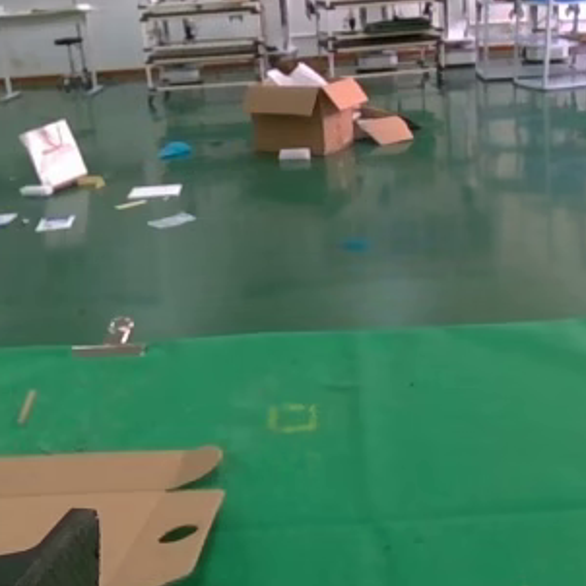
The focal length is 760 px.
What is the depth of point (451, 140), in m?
4.894
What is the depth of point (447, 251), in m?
3.198
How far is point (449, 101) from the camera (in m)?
5.895
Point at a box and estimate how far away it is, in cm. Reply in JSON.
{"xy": [292, 115], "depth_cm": 420.1}
